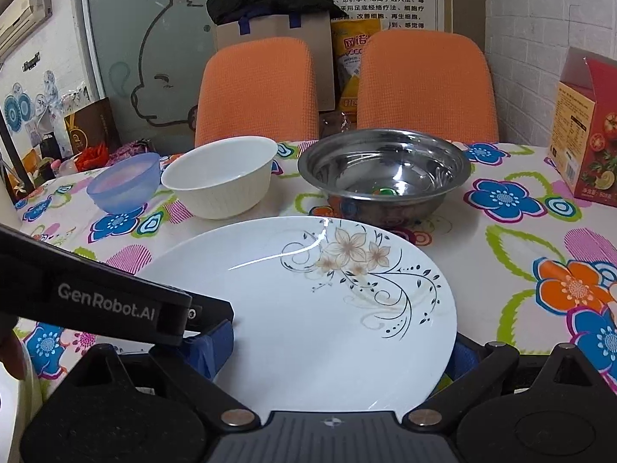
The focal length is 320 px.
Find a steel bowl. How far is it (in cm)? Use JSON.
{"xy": [384, 172], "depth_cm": 28.7}
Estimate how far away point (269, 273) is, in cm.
18.3
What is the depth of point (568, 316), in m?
0.166
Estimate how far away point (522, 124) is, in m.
0.797
